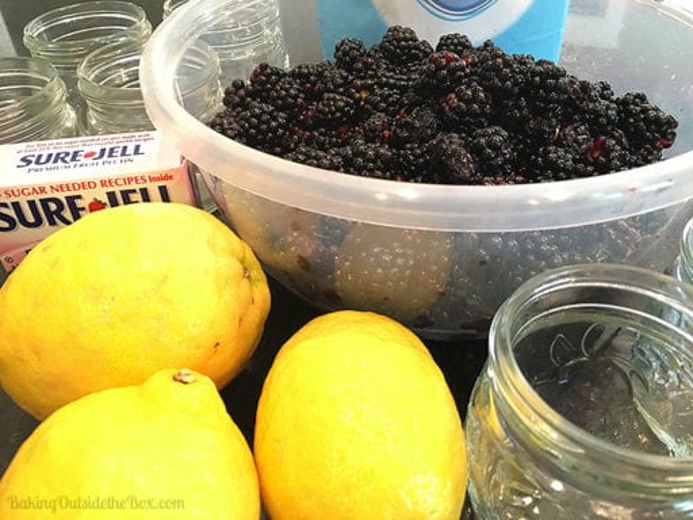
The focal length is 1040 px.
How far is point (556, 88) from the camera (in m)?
0.450
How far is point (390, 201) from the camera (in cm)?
38.7
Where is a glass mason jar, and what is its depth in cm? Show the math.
Location: (126, 92)
Edge pixels: (77, 76), (218, 109)
Apparent span = √((218 - 77)² + (109 - 76)²) = 145 px
Physical span ≈ 7.6 cm
Depth = focal length · physical span / apparent span = 1040 · 7.6 / 145 = 54.5 cm
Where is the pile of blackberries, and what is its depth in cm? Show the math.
Location: (444, 115)
Edge pixels: (225, 103), (676, 127)
Apparent span = √((676 - 225)² + (127 - 103)²) = 452 px
Physical span ≈ 19.9 cm
Depth = focal length · physical span / apparent span = 1040 · 19.9 / 452 = 45.8 cm
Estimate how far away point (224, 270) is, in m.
0.408
